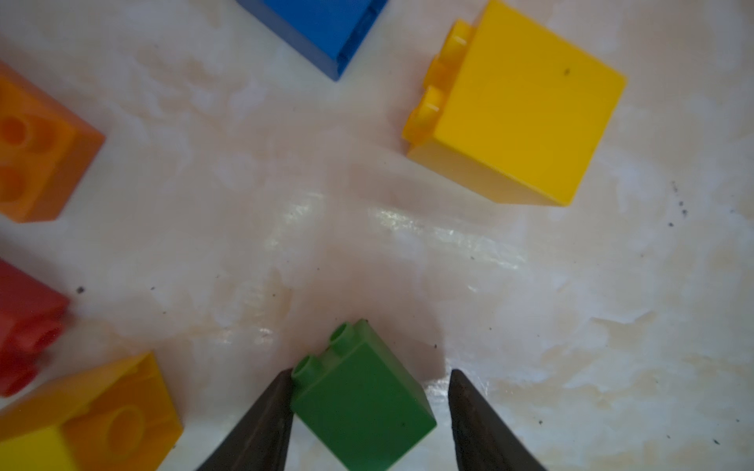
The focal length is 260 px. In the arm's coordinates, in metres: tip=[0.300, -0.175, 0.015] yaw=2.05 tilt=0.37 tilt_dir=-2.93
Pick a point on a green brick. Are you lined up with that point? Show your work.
Green brick: at (359, 401)
Spot straight below the gripper: (372, 379)
Gap right in the picture ≈ -0.005 m
Gap up in the picture ≈ 0.001 m
Picture right, in the arm's axes = (cos(yaw), sin(yaw)) = (cos(2.05), sin(2.05)) = (-0.461, 0.887)
Picture up, in the arm's axes = (-sin(yaw), cos(yaw)) = (-0.887, -0.461)
Move = gap right × picture right + gap up × picture up = -0.005 × (-0.461, 0.887) + 0.001 × (-0.887, -0.461) = (0.001, -0.005) m
New position = tip + move = (0.300, -0.175) + (0.001, -0.005) = (0.301, -0.180) m
Distance to move = √(0.001² + (-0.005)²) = 0.005 m
Lined up (within 0.02 m)? 0.005 < 0.02, so yes
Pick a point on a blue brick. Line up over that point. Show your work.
Blue brick: at (323, 26)
Spot straight below the gripper: (372, 379)
Gap right in the picture ≈ -0.014 m
Gap up in the picture ≈ 0.104 m
Picture right, in the arm's axes = (cos(yaw), sin(yaw)) = (cos(2.05), sin(2.05)) = (-0.461, 0.887)
Picture up, in the arm's axes = (-sin(yaw), cos(yaw)) = (-0.887, -0.461)
Move = gap right × picture right + gap up × picture up = -0.014 × (-0.461, 0.887) + 0.104 × (-0.887, -0.461) = (-0.086, -0.060) m
New position = tip + move = (0.300, -0.175) + (-0.086, -0.060) = (0.214, -0.235) m
Distance to move = √((-0.086)² + (-0.060)²) = 0.105 m
Lined up already (within 0.02 m)? 0.105 ≥ 0.02, so no
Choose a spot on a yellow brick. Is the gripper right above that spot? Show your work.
Yellow brick: at (509, 120)
Spot straight below the gripper: (372, 379)
Gap right in the picture ≈ 0.029 m
Gap up in the picture ≈ 0.078 m
Picture right, in the arm's axes = (cos(yaw), sin(yaw)) = (cos(2.05), sin(2.05)) = (-0.461, 0.887)
Picture up, in the arm's axes = (-sin(yaw), cos(yaw)) = (-0.887, -0.461)
Move = gap right × picture right + gap up × picture up = 0.029 × (-0.461, 0.887) + 0.078 × (-0.887, -0.461) = (-0.083, -0.010) m
New position = tip + move = (0.300, -0.175) + (-0.083, -0.010) = (0.217, -0.185) m
Distance to move = √((-0.083)² + (-0.010)²) = 0.084 m
Lined up (within 0.02 m)? 0.084 ≥ 0.02, so no
